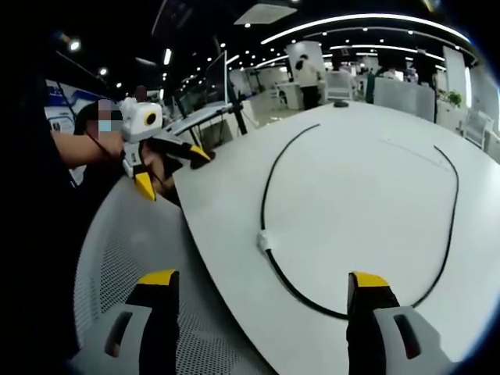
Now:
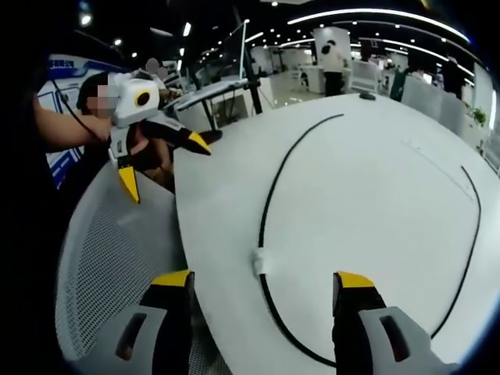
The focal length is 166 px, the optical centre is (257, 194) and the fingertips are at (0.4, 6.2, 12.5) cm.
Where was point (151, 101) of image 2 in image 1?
[156, 121]
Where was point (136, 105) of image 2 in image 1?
[145, 124]
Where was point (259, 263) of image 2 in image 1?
[264, 242]
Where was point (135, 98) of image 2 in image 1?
[144, 118]
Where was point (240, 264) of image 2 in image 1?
[247, 247]
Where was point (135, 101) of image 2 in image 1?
[144, 121]
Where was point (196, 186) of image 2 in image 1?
[198, 196]
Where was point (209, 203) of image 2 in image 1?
[211, 211]
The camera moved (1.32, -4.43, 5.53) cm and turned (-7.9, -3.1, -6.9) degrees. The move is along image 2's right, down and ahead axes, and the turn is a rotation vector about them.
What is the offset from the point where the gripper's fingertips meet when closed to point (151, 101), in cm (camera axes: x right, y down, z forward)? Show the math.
In image 1: (156, 121)
Lens distortion: too large to triangulate
Depth by eye ≈ 18.2 cm
Right of the camera ≈ -16.0 cm
Down from the camera ≈ -14.0 cm
Offset = (right, down, depth) - fingertips = (-16.0, -14.0, 18.2) - (0.4, 6.2, 12.5) = (-16.4, -20.2, 5.7) cm
Would the fingertips close on that exact spot? no
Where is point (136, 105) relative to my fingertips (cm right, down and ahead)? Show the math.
In image 1: (145, 124)
Lens distortion: too large to triangulate
Depth by eye ≈ 16.2 cm
Right of the camera ≈ -17.1 cm
Down from the camera ≈ -12.6 cm
Offset = (right, down, depth) - fingertips = (-17.1, -12.6, 16.2) - (0.4, 6.2, 12.5) = (-17.5, -18.8, 3.7) cm
Would the fingertips close on that exact spot? no
